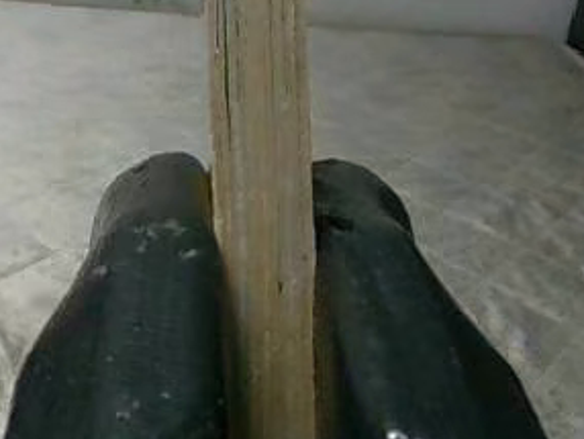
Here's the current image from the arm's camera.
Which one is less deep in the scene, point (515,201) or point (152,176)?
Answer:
point (152,176)
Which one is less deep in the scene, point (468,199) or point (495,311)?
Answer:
point (495,311)
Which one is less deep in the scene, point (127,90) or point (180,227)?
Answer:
point (180,227)
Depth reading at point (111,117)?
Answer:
1017 mm
